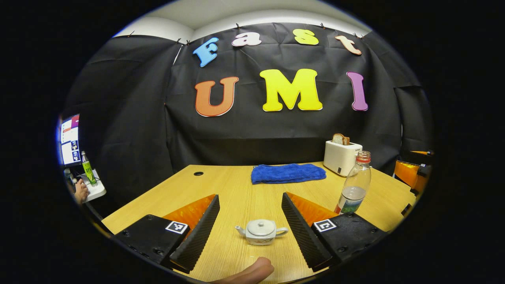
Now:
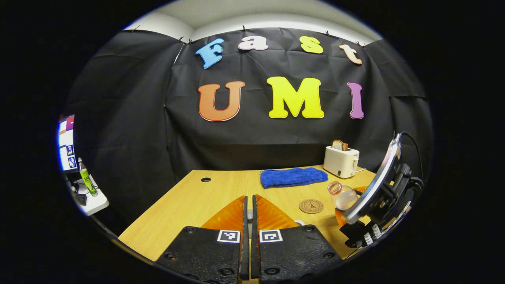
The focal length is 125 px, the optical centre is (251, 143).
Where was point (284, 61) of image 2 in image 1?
[278, 54]
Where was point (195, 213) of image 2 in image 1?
[174, 204]
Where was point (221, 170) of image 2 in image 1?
[217, 165]
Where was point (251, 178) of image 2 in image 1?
[243, 173]
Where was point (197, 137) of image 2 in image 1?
[194, 133]
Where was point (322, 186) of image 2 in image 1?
[317, 184]
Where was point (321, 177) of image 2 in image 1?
[318, 174]
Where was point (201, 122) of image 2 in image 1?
[197, 117]
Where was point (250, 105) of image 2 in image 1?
[244, 99]
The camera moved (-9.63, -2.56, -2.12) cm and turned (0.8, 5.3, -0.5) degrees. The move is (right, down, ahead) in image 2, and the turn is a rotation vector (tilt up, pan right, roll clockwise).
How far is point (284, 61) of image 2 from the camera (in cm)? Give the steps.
Match in image 1: (278, 54)
Lens distortion: too large to triangulate
Depth ≈ 64.5 cm
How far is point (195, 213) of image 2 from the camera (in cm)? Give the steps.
Match in image 1: (174, 204)
Lens distortion: too large to triangulate
Depth ≈ 30.8 cm
